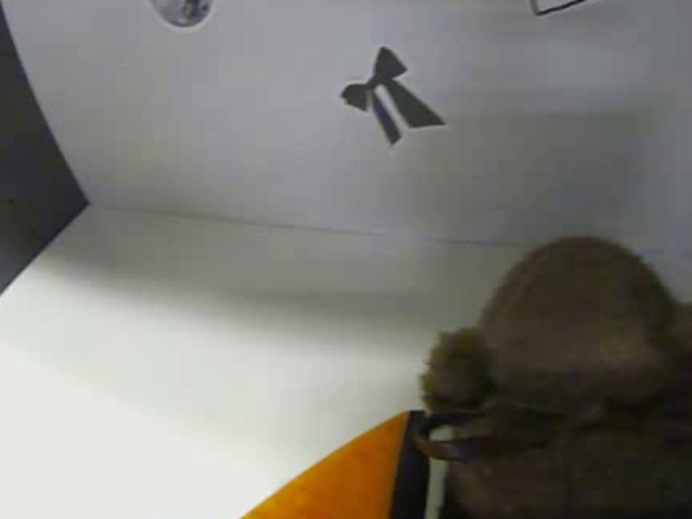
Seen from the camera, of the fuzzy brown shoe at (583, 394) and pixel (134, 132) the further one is pixel (134, 132).
